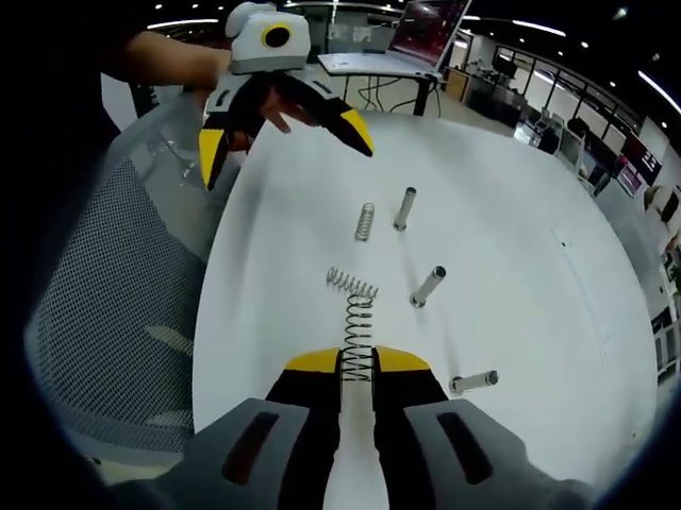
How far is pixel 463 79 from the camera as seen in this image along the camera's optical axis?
3.03 m

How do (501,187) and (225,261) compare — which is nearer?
(225,261)

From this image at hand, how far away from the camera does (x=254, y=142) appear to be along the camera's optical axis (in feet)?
1.31

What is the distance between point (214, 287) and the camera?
20.8cm

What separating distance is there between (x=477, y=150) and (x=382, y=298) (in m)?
0.49

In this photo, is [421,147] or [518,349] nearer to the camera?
[518,349]

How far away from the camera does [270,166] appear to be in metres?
0.34

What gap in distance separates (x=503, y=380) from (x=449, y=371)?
0.230 feet

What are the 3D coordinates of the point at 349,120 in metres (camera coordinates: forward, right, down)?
(0.176, 0.001, -0.116)

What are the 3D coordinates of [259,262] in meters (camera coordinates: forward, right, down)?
(0.232, -0.097, 0.012)

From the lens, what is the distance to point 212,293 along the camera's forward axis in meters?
0.20

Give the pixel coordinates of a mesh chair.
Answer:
[129, 276]

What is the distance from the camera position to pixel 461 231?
28.2 centimetres

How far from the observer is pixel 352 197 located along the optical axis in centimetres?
30.5

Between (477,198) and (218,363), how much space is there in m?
0.43

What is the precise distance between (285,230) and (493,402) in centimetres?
29.9

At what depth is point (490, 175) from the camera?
393 mm

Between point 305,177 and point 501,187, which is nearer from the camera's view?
point 305,177
